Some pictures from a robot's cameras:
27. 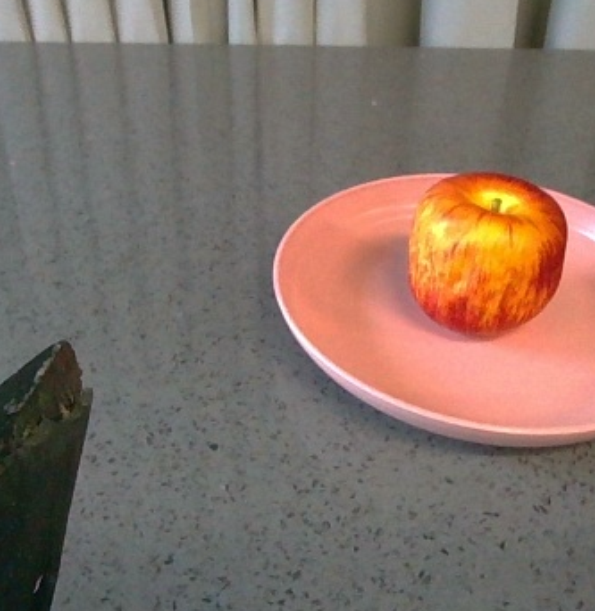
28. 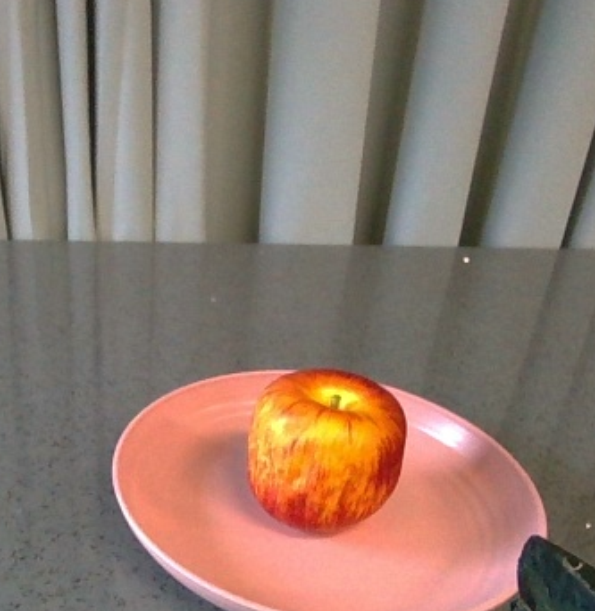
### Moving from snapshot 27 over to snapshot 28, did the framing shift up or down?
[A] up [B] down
[A] up

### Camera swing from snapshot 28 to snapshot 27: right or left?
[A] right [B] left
[B] left

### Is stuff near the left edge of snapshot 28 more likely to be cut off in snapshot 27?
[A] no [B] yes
[A] no

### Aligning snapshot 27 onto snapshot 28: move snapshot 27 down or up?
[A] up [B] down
[B] down

